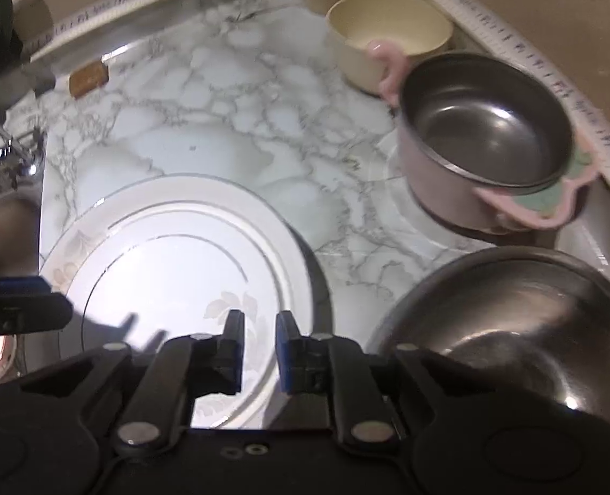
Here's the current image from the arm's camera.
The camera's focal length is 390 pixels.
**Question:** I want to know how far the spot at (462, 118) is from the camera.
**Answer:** Its depth is about 270 mm.

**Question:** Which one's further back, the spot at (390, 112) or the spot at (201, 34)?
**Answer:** The spot at (201, 34) is more distant.

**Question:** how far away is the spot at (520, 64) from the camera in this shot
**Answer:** The depth is 263 mm.

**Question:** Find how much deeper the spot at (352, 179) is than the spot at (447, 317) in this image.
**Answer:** It's 85 mm farther away.

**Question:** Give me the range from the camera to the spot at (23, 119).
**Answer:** It's 399 mm away.

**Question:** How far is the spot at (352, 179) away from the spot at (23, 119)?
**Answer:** Somewhere around 425 mm.

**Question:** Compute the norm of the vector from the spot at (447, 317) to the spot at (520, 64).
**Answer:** About 215 mm apart.

